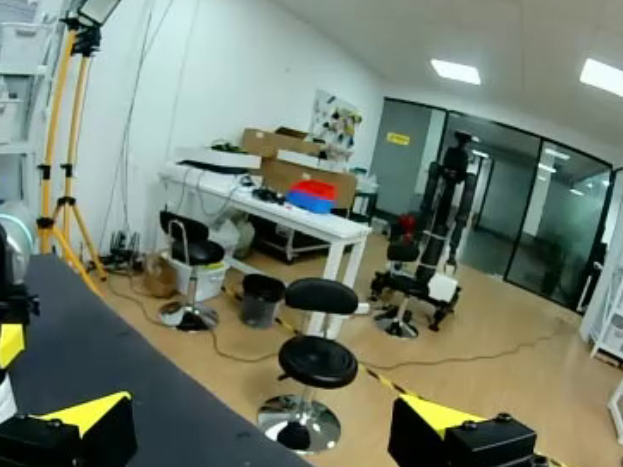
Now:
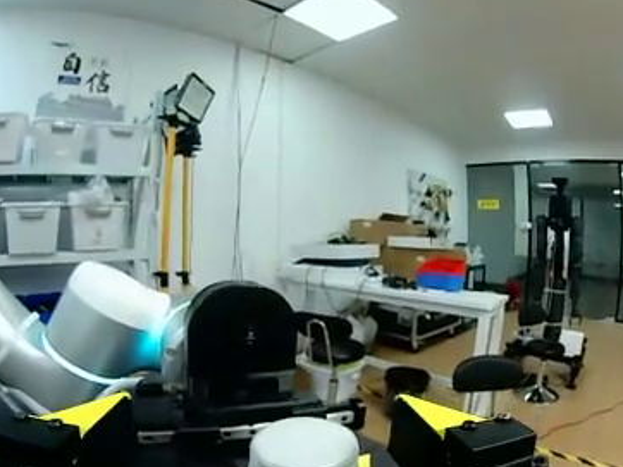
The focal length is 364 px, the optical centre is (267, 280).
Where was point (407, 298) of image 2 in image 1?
[270, 212]
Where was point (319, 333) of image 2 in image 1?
[179, 233]
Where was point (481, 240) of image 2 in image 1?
[381, 170]
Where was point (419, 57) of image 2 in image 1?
out of view
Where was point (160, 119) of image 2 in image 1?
[62, 22]
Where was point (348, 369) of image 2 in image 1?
[210, 270]
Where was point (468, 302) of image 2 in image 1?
[325, 226]
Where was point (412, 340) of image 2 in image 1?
[286, 251]
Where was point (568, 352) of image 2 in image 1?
[434, 295]
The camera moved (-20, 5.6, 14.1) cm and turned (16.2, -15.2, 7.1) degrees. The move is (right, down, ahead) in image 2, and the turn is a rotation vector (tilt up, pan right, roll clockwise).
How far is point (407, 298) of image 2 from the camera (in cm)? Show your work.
In image 1: (270, 212)
Lens distortion: too large to triangulate
Estimated depth ≈ 175.2 cm
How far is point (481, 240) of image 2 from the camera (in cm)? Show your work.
In image 1: (381, 170)
Lens distortion: too large to triangulate
Estimated depth ≈ 454.3 cm
